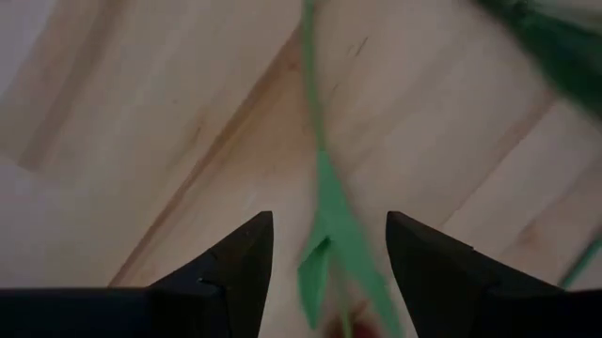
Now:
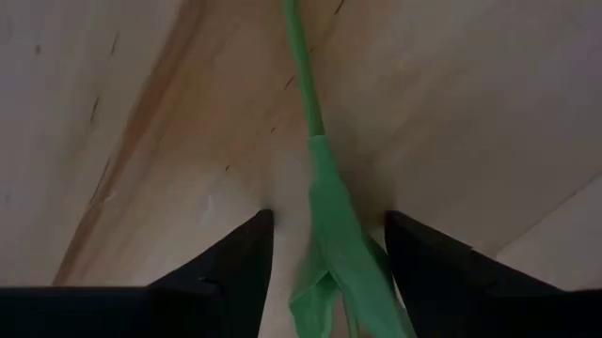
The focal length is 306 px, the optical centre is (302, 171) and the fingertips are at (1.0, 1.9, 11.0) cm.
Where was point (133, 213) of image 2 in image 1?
[200, 202]
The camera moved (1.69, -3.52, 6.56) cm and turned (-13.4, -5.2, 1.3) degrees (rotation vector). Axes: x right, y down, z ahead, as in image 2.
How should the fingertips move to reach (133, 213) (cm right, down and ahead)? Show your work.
In image 1: (200, 202)
Lens distortion: small
Corrected for the turn = (200, 202) rotated by (13.4, 5.2, -1.3) degrees = (230, 132)
Shift in x = 230 - 133 = 97 px
Pixels from centre = 230 - 302 = -72 px
Depth = (focal length * move right - pixels from centre * move ahead) / shift = (306 * 1.69 - (-72) * 6.56) / 97 = (517.14 - (-472.32)) / 97 = 989.46 / 97 = 10.2 cm
Right of the camera = (x - centre x) * depth / focal length = (133 - 302) * 10.2 / 306 = -5.6 cm
Down from the camera = (y - centre y) * depth / focal length = (213 - 171) * 10.2 / 306 = 1.4 cm
From the fingertips = (right, down, depth) - fingertips = (-5.6, 1.4, 10.2) - (1.0, 1.9, 11.0) = (-6.6, -0.5, -0.8) cm
Between the fingers? no
